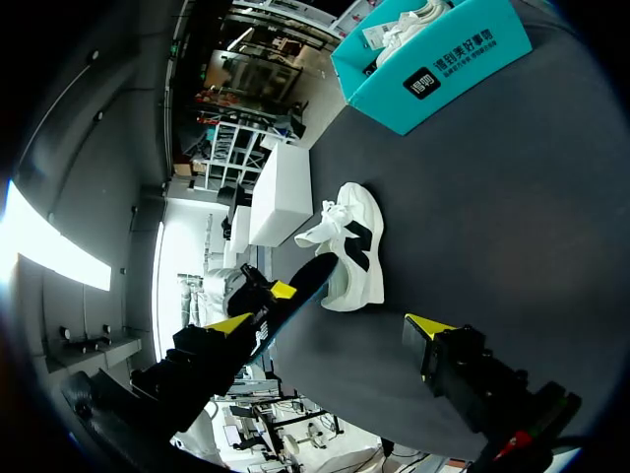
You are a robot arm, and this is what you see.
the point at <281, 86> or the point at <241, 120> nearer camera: point at <241, 120>
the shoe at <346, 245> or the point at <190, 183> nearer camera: shoe at <346, 245>
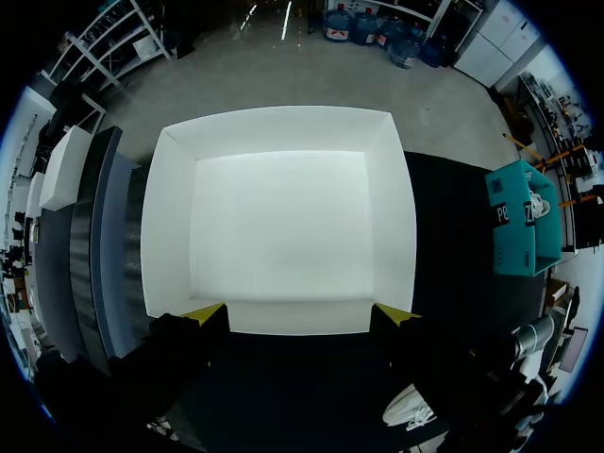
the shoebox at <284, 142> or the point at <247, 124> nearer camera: point at <247, 124>
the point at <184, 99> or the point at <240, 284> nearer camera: point at <240, 284>
